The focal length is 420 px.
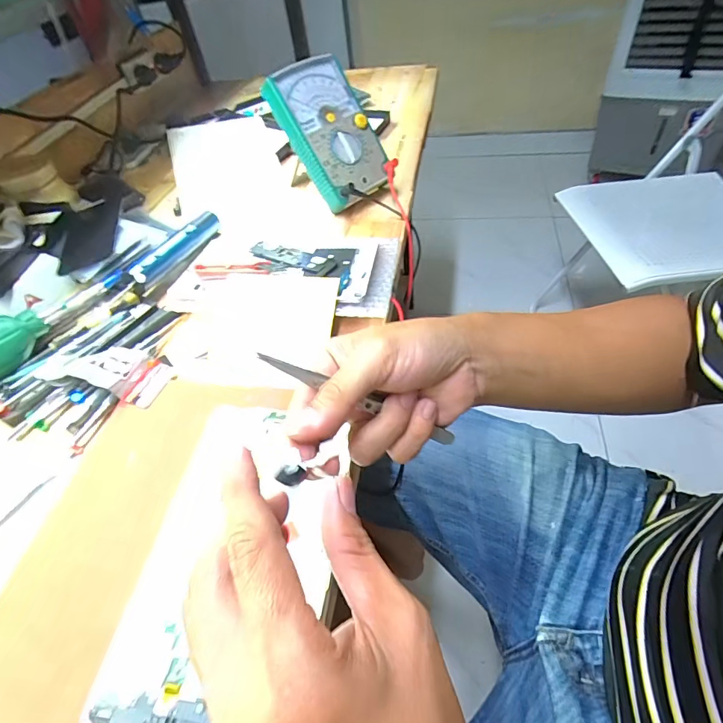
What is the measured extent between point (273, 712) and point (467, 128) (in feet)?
8.167

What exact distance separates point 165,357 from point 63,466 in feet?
0.409

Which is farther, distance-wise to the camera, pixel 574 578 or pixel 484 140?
pixel 484 140

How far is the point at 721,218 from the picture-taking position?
983 millimetres

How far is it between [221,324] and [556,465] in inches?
14.38

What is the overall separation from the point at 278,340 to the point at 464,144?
7.017 ft

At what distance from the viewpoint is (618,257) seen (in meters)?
1.037

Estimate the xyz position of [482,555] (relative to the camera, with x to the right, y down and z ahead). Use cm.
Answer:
(12.4, 19.9, 43.1)

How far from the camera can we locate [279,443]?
1.052 ft

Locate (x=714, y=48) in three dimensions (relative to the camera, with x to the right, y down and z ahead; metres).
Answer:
(1.099, -0.976, 1.308)

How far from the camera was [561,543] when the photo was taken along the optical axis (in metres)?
0.395

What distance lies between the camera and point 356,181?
1.770 feet

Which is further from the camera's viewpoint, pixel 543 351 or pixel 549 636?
pixel 549 636

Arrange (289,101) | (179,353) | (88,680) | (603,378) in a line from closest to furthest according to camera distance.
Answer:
(88,680) < (603,378) < (179,353) < (289,101)

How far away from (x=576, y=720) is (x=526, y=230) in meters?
1.763

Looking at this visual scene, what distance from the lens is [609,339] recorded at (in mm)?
287

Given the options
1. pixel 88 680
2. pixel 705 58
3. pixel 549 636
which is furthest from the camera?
pixel 705 58

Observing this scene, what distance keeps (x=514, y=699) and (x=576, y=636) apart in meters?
0.075

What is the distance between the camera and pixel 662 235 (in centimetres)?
100.8

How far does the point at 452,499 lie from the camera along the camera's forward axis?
43.6 cm

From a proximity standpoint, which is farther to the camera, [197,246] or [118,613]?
[197,246]

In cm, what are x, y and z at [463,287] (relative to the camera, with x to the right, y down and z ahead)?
(42.9, -31.0, 176.9)

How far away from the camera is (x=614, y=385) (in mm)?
299
